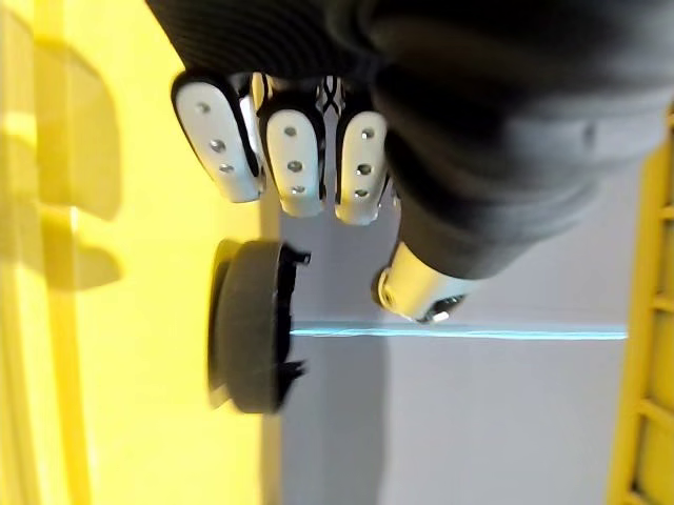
What's the 3D distance the spot at (364,392) to the spot at (139,75)? Measure in centimetres. Reply in plain English.
Taking depth into account, the spot at (364,392) and the spot at (139,75) are 75.3 centimetres apart.
How far away from the viewer does the spot at (364,392) sit? Measure in centimetres. Reply in plain English.
Measured from the camera, the spot at (364,392) is 78.0 centimetres away.
Work out how far the spot at (357,147) is from the camera's viewpoint. Measure in centimetres. Reply in plain English.
The spot at (357,147) appears at a camera distance of 11.2 centimetres.
quick q: the spot at (44,117) under 8.7 centimetres from the cam? Return a boolean.
False
What's the distance from my viewpoint to the spot at (316,148)? Measure in centimetres. Reply in plain English.
From the look of it, the spot at (316,148) is 12.0 centimetres from the camera.
